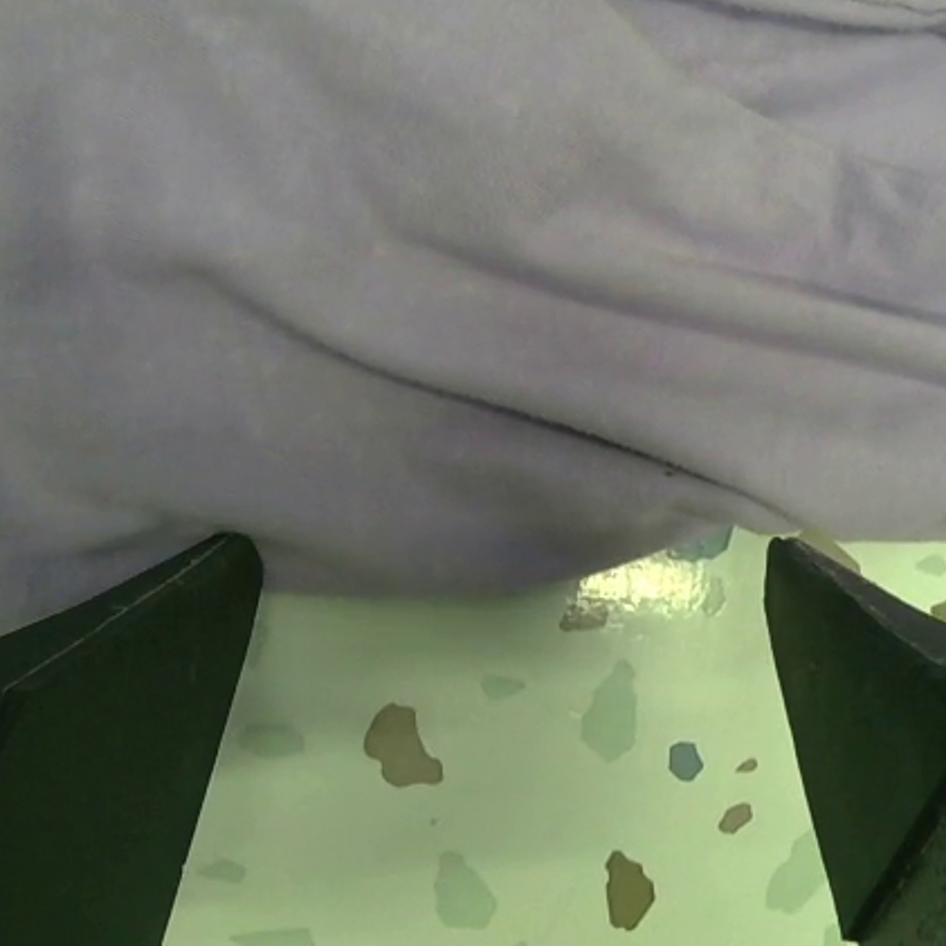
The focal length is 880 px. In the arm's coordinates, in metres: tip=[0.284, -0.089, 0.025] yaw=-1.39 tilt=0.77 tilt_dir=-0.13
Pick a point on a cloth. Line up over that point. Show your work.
Cloth: at (268, 203)
Spot straight below the gripper: (484, 533)
Error right in the image ~ -0.037 m
Error up in the image ~ 0.060 m
Image right, in the arm's axes = (cos(yaw), sin(yaw)) = (cos(-1.39), sin(-1.39)) = (0.180, -0.984)
Image up, in the arm's axes = (-sin(yaw), cos(yaw)) = (0.984, 0.180)
Move = error right * image right + error up * image up = -0.037 * (0.180, -0.984) + 0.060 * (0.984, 0.180) = (0.052, 0.047) m
Goal = tip + move = (0.284, -0.089) + (0.052, 0.047) = (0.336, -0.042) m
Length of the move = sqrt(0.052**2 + 0.047**2) = 0.070 m
Lined up to begin with (within 0.02 m)? 0.070 >= 0.02, so no
